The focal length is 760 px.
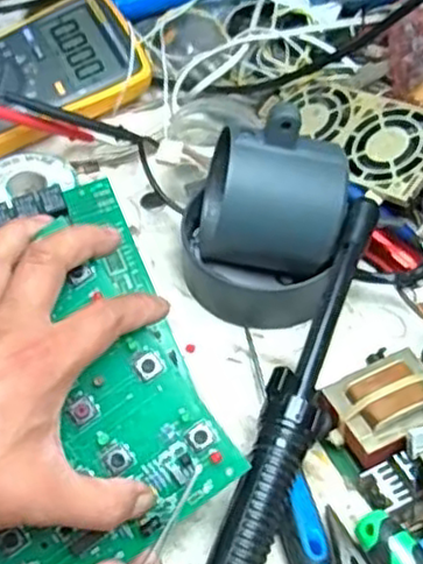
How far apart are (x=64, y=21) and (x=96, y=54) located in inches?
1.38

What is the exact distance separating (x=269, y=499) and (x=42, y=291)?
0.500ft

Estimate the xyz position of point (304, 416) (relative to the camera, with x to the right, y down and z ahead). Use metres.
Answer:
(0.048, 0.071, 0.394)

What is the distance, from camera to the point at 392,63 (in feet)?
1.780

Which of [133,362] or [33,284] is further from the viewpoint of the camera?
[133,362]

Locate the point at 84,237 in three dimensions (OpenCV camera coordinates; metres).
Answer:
(-0.061, -0.021, 0.364)

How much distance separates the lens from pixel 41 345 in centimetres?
32.0

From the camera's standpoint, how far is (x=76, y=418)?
368 millimetres

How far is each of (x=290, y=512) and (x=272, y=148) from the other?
202 millimetres

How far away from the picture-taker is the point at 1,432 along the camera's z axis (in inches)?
11.86

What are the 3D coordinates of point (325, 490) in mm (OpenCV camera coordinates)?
(62, 113, 407)

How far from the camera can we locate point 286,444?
0.387 metres

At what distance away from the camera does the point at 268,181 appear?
442 mm

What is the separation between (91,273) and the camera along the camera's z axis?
385 millimetres

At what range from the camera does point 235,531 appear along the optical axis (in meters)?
0.360

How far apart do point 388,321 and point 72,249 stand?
0.219m

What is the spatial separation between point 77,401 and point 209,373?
4.71 inches

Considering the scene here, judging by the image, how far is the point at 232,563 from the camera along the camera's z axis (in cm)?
35.4

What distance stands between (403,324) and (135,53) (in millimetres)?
280
